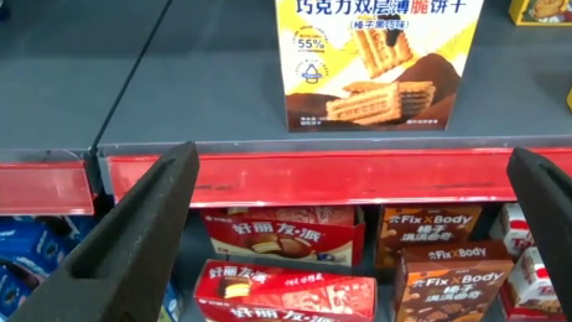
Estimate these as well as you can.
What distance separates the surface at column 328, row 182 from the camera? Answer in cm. 28.4 cm
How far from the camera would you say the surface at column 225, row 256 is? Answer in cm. 68.0 cm
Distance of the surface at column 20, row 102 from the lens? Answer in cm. 34.3 cm
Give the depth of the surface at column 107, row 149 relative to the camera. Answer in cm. 30.1 cm
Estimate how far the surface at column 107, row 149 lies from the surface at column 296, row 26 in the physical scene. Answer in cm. 16.3 cm
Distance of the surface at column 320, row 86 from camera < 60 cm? yes
